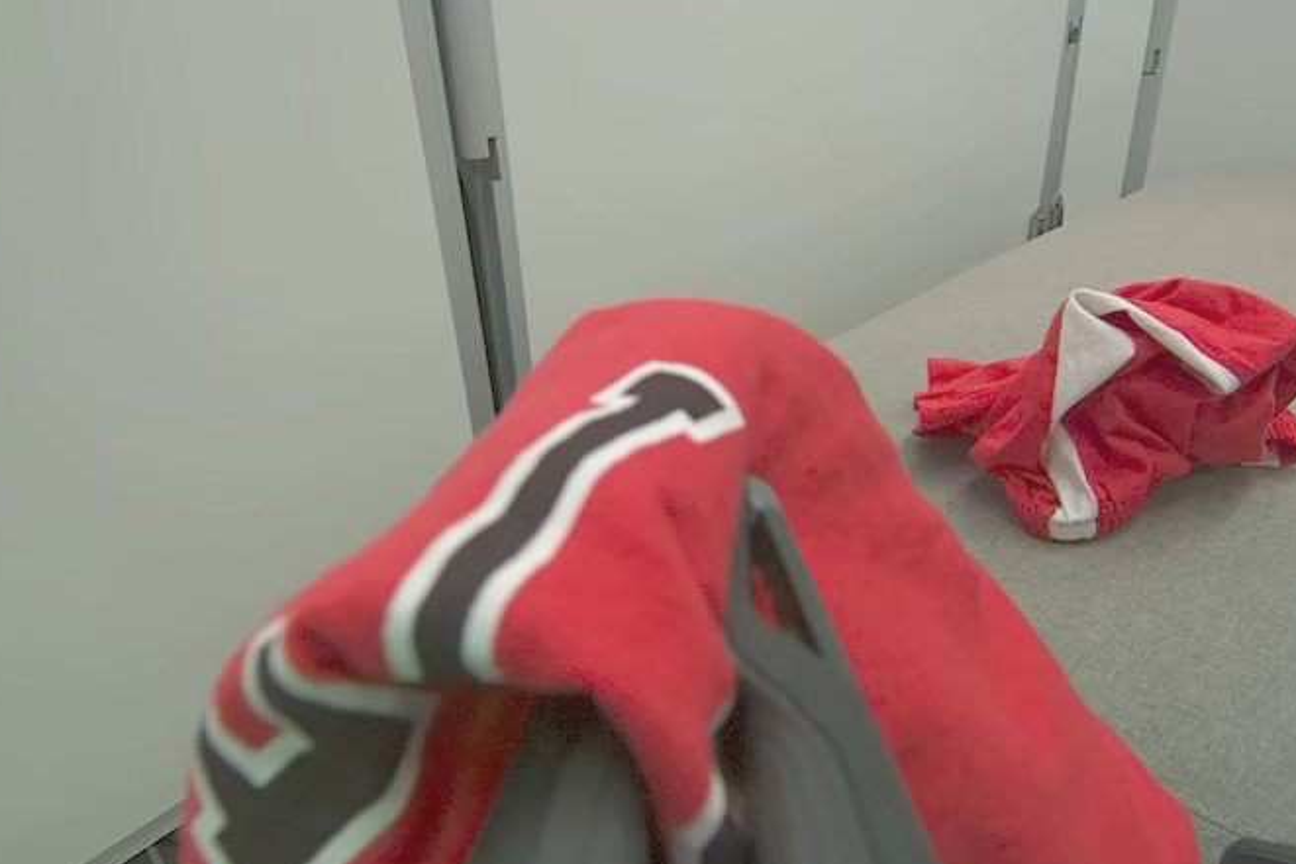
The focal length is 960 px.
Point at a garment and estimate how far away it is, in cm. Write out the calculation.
Position in the image: (1163, 379)
Opposite edges: (1082, 288), (1156, 486)
Span in pixels = √((1156 - 1082)² + (486 - 288)²) = 211 px
Actual span ≈ 10.8 cm
Distance from the camera = focal length · actual span / span in pixels = 960 · 10.8 / 211 = 49.1 cm
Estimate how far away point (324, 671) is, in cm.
7.3
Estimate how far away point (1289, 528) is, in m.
0.496
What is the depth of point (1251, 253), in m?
0.866
